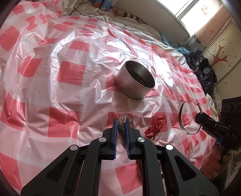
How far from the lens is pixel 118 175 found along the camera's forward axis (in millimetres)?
112

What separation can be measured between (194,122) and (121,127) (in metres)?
0.437

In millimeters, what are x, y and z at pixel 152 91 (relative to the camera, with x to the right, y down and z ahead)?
(103, -21, 280)

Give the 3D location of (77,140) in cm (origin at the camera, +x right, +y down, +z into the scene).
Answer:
(-6.9, 6.9, 12.8)

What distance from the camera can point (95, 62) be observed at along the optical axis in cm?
21.8

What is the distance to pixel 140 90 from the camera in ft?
0.680

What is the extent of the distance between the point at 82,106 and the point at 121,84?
0.340 feet

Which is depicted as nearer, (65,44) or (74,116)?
(74,116)

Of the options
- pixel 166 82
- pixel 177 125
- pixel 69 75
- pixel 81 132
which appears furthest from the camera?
pixel 166 82

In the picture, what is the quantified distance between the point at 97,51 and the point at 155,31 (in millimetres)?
924

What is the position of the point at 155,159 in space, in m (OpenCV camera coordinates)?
(0.026, 0.045, 0.053)

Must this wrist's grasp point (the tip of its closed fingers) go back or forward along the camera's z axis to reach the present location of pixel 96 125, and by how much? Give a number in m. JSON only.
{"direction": "forward", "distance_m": 0.028}

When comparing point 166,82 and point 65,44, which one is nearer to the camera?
point 65,44

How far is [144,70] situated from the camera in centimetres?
26.2

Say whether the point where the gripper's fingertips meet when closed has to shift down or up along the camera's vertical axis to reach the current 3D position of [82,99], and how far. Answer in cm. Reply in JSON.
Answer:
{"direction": "up", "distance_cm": 3.1}

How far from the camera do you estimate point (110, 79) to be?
0.226 m

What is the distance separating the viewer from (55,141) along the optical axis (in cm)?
10.4

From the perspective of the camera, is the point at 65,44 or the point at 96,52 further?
the point at 96,52

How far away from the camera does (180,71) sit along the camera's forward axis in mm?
648

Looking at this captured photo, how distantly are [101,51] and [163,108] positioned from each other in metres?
0.248

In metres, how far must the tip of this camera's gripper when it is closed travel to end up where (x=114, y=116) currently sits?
0.049

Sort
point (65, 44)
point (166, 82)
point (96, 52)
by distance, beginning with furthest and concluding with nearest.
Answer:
point (166, 82) > point (96, 52) > point (65, 44)

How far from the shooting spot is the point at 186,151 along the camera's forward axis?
8.12 inches

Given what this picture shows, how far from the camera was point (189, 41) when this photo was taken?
87.5 cm

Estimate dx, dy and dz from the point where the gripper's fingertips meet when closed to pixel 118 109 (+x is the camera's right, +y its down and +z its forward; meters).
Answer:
(-0.003, -0.011, 0.059)

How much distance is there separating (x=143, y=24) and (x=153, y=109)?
960 millimetres

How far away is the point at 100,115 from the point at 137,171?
134 mm
